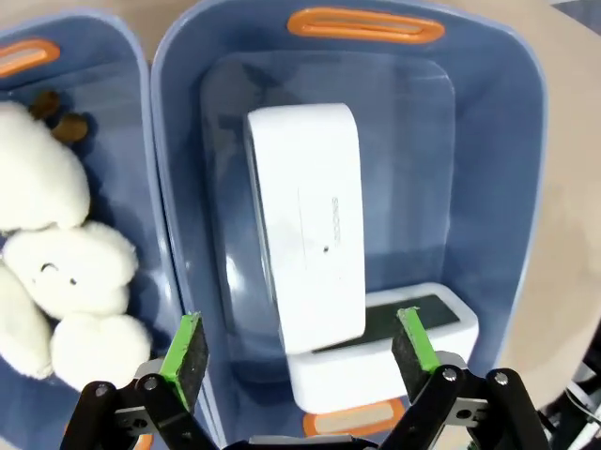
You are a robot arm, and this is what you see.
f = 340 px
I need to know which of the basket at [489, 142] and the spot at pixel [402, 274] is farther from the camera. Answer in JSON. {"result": "spot at pixel [402, 274]"}
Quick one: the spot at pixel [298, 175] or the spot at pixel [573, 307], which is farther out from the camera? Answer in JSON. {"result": "spot at pixel [573, 307]"}
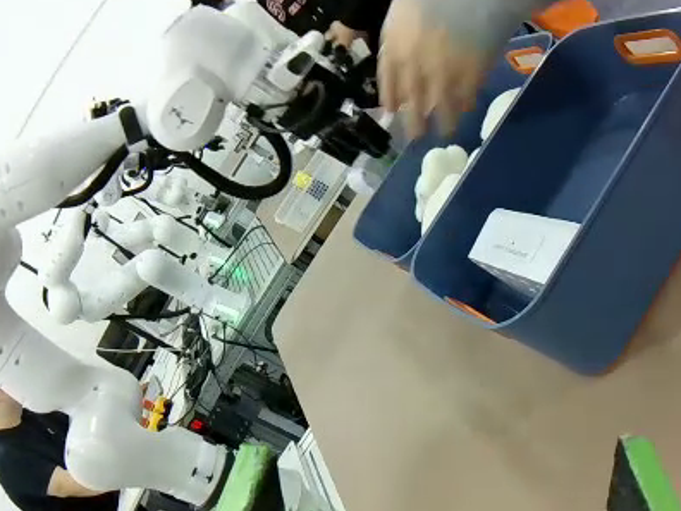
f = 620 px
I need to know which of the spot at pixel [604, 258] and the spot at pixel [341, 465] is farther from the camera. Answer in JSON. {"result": "spot at pixel [341, 465]"}
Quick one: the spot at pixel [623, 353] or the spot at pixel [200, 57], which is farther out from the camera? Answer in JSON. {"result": "spot at pixel [200, 57]"}
